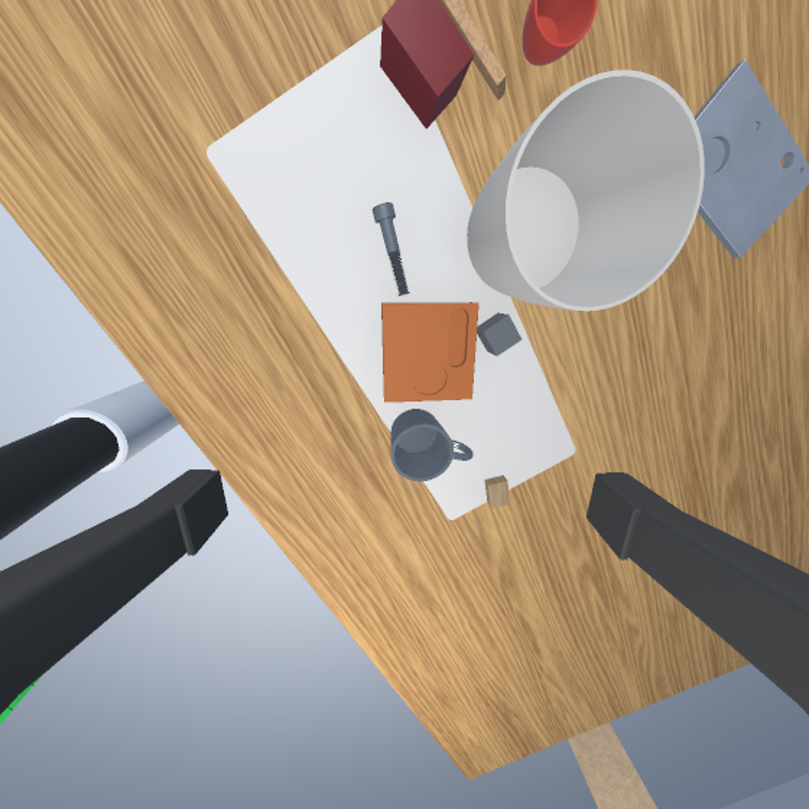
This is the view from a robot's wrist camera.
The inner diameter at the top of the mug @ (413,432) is 7.3cm.
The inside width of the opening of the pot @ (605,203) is 16.4cm.
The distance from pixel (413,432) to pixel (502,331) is 18.5cm.
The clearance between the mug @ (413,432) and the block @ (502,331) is 11.5cm.
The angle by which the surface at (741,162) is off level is 0 deg.
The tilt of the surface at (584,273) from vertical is 6 deg.
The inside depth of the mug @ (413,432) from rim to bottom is 6.5cm.
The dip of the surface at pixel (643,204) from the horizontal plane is 87 deg.
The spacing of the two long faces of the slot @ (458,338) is 2.5cm.
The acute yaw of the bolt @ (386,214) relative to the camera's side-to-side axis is 75 deg.
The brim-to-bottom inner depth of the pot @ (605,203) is 14.6cm.
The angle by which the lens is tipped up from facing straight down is 20 deg.
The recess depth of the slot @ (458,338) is 1.0cm.
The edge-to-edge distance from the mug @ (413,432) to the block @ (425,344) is 1.8cm.
